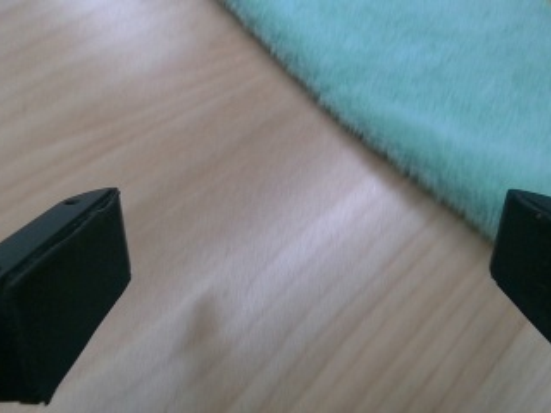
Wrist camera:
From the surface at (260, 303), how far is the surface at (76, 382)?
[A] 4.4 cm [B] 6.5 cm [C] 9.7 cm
B
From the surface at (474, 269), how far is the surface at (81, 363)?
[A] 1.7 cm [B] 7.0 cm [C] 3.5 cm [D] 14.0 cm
D
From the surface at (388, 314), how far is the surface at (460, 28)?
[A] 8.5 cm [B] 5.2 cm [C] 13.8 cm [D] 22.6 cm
C
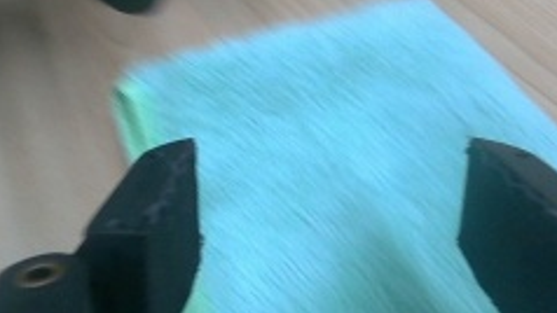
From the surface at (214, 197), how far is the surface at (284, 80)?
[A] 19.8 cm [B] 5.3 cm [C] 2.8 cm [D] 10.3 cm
B
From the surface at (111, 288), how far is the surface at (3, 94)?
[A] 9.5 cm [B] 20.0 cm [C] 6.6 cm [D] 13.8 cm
B
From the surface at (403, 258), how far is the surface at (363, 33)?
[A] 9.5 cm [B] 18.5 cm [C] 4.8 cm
A
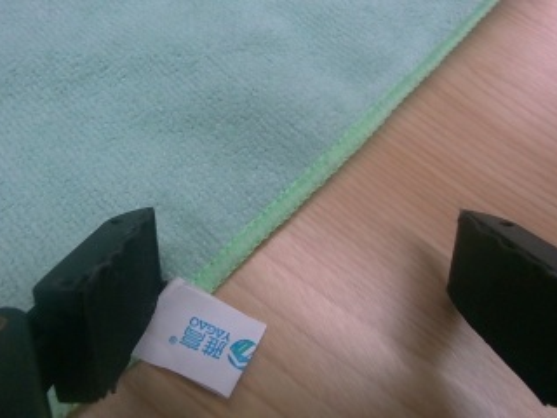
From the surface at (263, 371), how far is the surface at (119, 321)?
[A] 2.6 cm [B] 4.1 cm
B
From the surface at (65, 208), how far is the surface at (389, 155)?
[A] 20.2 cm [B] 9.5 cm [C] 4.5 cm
B
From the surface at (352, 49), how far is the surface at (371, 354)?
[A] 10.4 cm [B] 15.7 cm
A
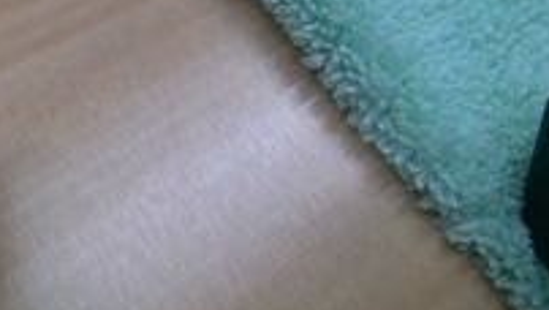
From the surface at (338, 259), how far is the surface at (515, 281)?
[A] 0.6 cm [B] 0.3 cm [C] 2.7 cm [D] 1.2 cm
C
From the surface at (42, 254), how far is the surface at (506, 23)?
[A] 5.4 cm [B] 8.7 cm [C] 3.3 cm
B
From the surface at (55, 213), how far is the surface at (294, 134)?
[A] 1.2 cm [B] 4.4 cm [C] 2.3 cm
B
